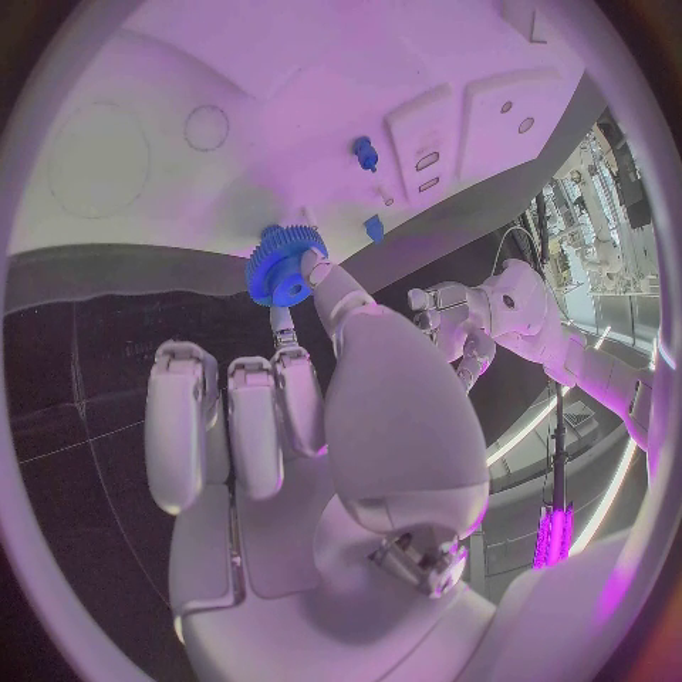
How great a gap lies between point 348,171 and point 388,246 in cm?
21.2

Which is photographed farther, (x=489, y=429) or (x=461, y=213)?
(x=489, y=429)

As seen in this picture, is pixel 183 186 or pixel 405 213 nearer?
pixel 183 186

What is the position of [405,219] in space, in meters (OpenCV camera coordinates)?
(0.102, -0.140, 0.244)

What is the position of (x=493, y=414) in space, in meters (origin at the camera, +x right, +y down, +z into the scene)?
(1.004, 0.372, 0.924)

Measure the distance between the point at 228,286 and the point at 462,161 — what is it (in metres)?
0.298

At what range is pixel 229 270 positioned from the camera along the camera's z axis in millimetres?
194

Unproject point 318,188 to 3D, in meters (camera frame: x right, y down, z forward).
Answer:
(-0.013, -0.103, 0.142)

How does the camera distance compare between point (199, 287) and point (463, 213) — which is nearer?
point (199, 287)

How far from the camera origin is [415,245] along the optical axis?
0.366m

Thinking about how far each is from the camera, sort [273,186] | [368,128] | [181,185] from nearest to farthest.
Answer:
[181,185] → [368,128] → [273,186]

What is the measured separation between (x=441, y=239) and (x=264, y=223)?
40.0 centimetres

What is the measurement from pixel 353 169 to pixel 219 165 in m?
0.102

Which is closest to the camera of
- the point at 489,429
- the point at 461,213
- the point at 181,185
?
the point at 181,185

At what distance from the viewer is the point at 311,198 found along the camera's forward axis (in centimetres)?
15.0

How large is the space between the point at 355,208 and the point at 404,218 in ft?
0.316

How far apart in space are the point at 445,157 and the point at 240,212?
18.7 centimetres

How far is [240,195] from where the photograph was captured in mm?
113

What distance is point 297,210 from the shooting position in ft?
0.519

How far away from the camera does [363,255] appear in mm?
321

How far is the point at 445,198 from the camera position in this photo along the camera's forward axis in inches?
8.35

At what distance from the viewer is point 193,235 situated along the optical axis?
0.395ft

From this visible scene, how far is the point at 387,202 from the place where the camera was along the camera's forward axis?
0.166 metres
